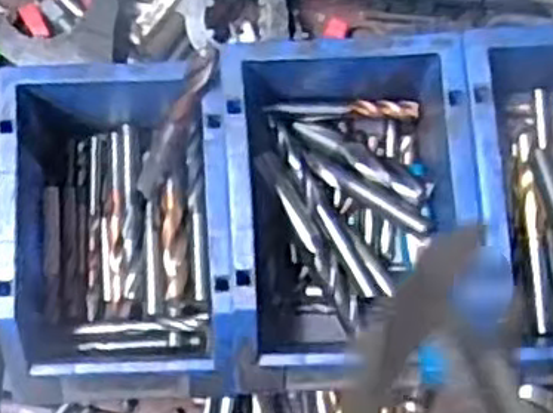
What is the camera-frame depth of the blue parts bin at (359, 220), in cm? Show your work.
Edges: (339, 41), (339, 366)
Actual size parallel to the image plane ≈ 15.0 cm
Apparent size = 366 - 41 = 325 px
Focal length ≈ 900 px
Depth = focal length · actual size / apparent size = 900 · 15.0 / 325 = 41.5 cm
